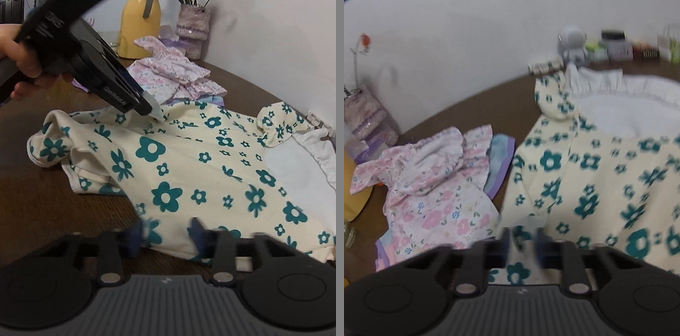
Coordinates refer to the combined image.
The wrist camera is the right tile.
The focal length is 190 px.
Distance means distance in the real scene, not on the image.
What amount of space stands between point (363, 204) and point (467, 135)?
0.334 metres

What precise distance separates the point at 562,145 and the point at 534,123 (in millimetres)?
101

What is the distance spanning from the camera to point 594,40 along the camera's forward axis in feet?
1.668

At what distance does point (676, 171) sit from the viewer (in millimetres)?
167

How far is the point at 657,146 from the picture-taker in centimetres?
20.9

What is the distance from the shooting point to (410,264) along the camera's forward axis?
7.0 centimetres

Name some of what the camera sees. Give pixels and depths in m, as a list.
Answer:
- fuzzy vase (365, 119): 0.447 m
- brown table (477, 103): 0.517 m
- pink floral garment (432, 186): 0.250 m

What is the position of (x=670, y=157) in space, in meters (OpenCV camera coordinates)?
(0.201, -0.019, 0.185)

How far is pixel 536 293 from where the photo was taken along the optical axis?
5.4 centimetres

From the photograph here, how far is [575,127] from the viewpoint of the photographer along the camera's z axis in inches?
11.37

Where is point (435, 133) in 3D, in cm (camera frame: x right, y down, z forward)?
(-20.2, -9.5, 48.0)

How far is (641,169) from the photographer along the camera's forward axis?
0.195 metres

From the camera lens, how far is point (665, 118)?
0.782 feet

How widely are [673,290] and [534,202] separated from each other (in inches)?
7.10

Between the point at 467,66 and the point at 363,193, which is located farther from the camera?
the point at 467,66

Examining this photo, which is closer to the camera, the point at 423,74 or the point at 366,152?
the point at 366,152

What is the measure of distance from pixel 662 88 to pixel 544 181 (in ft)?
1.111
